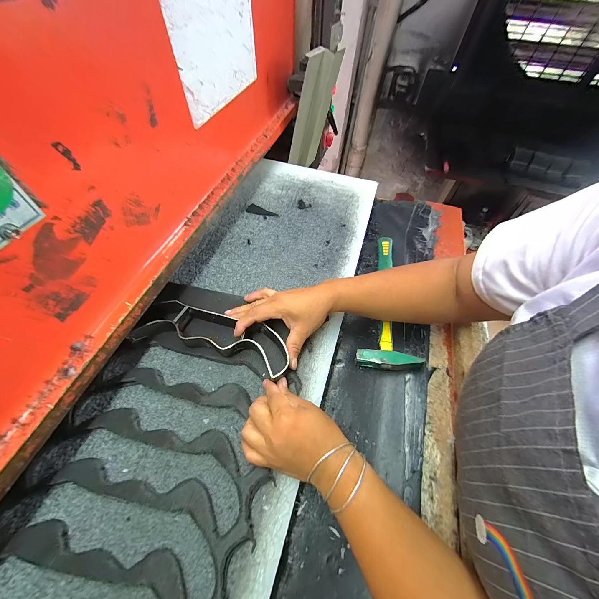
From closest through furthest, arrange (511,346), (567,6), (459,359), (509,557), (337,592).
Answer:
(509,557), (511,346), (337,592), (459,359), (567,6)

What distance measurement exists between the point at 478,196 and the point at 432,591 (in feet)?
7.36

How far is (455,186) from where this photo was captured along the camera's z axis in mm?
1828

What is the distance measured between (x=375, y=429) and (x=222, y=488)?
212mm

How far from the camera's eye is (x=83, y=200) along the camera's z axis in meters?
0.26

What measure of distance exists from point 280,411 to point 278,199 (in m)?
0.48

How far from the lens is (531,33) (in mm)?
1231

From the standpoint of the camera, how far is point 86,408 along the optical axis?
332 mm

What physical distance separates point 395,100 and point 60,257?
1.91 m

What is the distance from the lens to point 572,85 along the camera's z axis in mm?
1419

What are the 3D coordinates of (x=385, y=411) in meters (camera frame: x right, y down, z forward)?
(0.127, 0.164, 0.376)

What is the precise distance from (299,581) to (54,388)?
0.33 metres

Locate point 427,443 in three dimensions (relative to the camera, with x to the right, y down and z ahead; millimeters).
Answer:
(174, 195, 347)

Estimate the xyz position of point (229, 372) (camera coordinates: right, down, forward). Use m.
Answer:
(-0.101, 0.105, 0.368)

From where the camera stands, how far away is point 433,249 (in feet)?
1.79

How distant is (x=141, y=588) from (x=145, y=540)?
35mm

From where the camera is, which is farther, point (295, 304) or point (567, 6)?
point (567, 6)

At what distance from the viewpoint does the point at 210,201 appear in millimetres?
444

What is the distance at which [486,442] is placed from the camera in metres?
0.21

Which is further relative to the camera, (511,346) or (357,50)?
(357,50)

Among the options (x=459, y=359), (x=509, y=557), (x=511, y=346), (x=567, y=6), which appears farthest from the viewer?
(x=567, y=6)

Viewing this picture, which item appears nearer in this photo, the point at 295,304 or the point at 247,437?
the point at 247,437

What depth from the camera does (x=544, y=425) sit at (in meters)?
0.17
